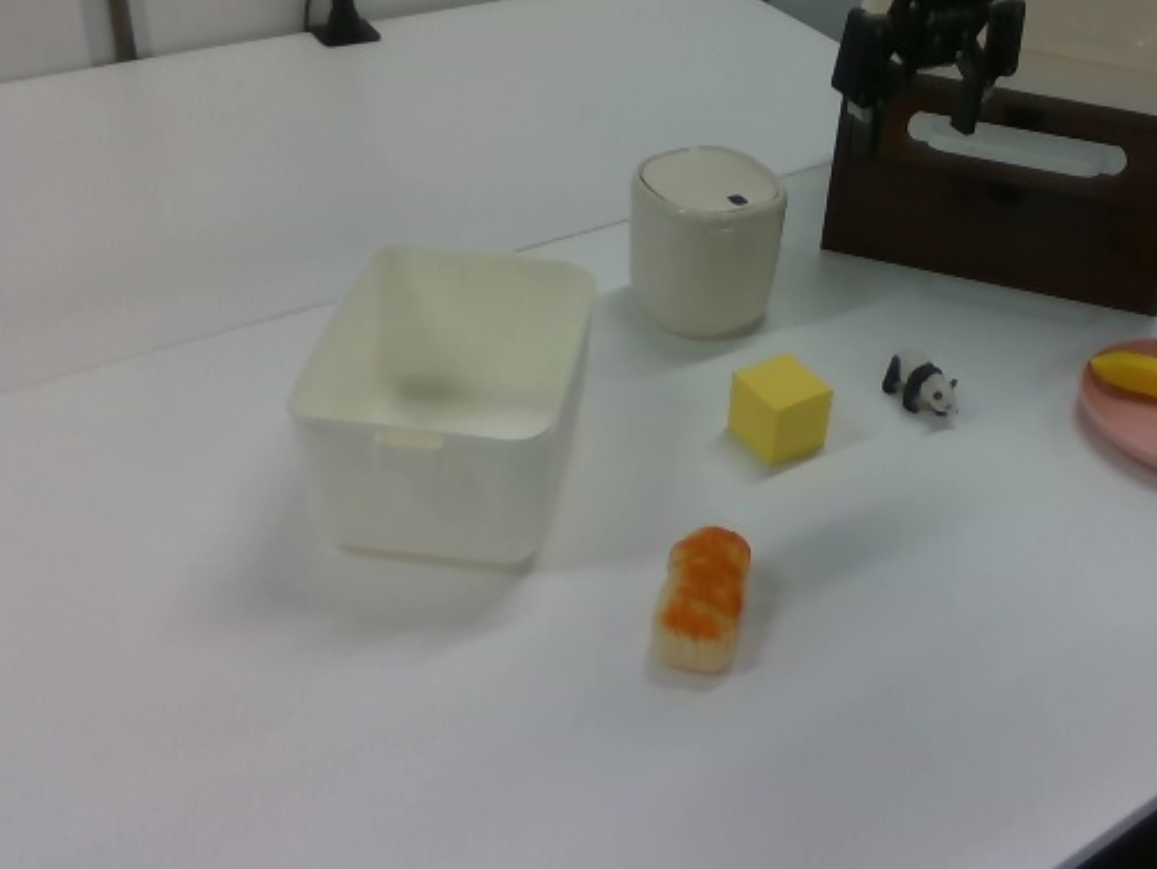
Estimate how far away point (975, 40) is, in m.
0.99
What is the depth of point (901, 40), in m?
0.97
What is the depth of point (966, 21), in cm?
99.1
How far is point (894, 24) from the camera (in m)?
0.97
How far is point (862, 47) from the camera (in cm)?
95.8
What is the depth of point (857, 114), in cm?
100.3
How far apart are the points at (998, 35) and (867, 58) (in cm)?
12.7
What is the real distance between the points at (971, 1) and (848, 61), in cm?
9.3
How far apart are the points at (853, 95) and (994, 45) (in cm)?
14.0
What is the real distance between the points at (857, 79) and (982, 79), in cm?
11.5
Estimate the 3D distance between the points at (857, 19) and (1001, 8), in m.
0.12
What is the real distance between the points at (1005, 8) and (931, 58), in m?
0.07
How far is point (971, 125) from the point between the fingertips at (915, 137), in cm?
4.5
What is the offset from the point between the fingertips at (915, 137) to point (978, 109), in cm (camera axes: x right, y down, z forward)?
4.7, -2.1, 0.2
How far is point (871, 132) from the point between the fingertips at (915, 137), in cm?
5.3
